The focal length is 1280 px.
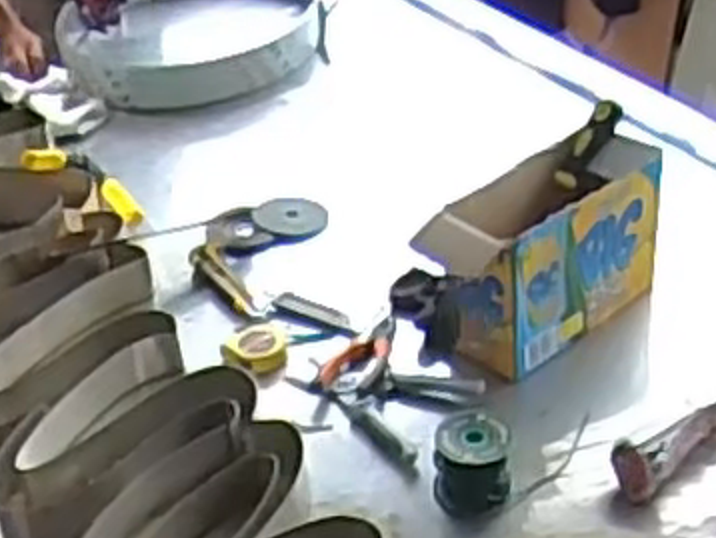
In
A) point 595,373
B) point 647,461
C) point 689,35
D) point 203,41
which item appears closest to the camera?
point 647,461

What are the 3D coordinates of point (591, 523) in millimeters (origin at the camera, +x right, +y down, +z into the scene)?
(207, 226, 1133)

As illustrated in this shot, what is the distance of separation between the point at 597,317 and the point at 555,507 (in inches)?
10.98

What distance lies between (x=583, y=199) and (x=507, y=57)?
770 millimetres

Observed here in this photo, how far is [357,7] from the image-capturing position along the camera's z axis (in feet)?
6.763

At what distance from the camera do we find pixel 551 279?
1276 mm

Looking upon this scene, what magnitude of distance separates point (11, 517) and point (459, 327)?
47.5 cm

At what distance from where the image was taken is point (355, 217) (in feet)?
5.779

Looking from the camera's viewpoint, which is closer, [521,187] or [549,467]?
[549,467]

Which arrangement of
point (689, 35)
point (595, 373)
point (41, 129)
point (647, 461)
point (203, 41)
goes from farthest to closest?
point (689, 35)
point (203, 41)
point (41, 129)
point (595, 373)
point (647, 461)

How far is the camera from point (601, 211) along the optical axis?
130.1 centimetres

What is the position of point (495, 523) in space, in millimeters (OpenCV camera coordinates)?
(124, 229, 1152)

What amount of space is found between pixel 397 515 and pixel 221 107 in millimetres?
929

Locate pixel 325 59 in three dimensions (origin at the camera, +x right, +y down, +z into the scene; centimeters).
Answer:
(-5.2, -32.9, 202.3)

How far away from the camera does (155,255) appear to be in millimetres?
1522

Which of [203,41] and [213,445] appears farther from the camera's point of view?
[203,41]

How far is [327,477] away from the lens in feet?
4.014

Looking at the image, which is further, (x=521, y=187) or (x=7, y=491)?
(x=521, y=187)

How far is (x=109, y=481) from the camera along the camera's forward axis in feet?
4.015

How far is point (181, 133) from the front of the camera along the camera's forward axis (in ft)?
6.155

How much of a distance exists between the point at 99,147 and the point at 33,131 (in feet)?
0.313

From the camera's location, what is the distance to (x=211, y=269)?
150.1 cm

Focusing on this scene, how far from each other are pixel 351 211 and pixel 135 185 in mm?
308
